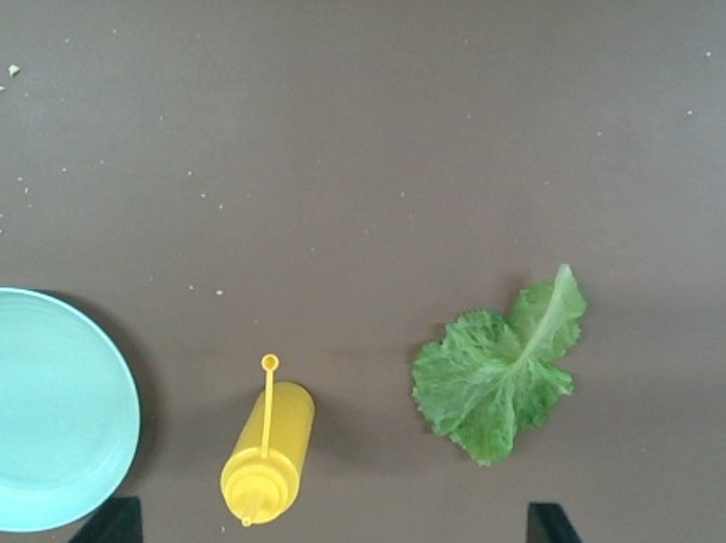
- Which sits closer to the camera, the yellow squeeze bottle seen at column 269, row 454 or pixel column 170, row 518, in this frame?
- the yellow squeeze bottle seen at column 269, row 454
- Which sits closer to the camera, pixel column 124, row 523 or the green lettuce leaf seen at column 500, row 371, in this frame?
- pixel column 124, row 523
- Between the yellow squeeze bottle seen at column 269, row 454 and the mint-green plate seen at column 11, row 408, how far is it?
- About 26.3cm, straight-line.
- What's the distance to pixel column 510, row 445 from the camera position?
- The depth is 52.0cm.
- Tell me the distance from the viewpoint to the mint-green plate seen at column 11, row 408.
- Roughly 53.4cm.
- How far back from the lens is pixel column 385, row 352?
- It's 53.2cm away.
